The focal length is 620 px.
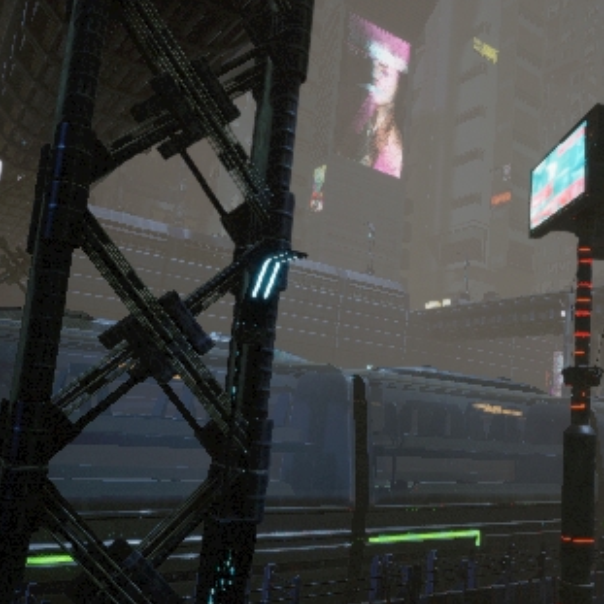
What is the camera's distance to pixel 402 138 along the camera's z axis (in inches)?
2590

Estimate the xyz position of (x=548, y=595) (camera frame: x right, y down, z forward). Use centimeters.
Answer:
(529, 627, 1257)

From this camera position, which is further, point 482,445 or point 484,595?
point 482,445

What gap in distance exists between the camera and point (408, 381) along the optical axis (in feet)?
147

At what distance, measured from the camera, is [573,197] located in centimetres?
1071

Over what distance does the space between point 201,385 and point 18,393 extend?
1.93 m

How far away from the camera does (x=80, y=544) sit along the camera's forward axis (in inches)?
262

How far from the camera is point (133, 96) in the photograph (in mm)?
13567

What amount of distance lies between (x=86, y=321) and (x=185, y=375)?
12.9 ft

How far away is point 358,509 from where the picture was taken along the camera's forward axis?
1228 cm

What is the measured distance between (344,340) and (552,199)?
100 ft

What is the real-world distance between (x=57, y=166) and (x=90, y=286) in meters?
28.0

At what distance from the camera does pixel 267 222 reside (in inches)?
326

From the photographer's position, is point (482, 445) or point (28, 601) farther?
point (482, 445)

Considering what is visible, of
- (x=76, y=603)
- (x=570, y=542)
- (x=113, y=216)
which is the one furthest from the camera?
(x=113, y=216)

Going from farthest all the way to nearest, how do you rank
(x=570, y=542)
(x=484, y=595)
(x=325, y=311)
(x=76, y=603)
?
1. (x=325, y=311)
2. (x=484, y=595)
3. (x=570, y=542)
4. (x=76, y=603)

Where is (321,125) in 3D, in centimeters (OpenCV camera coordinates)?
(209, -1629, 5858)

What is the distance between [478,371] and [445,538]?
3715cm

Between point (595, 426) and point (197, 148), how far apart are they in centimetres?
4658

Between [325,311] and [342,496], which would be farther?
[325,311]

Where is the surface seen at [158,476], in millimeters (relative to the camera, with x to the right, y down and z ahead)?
(-2793, 3498, 12496)

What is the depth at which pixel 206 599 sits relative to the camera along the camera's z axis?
7117 mm

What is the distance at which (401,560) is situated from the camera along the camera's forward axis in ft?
40.6
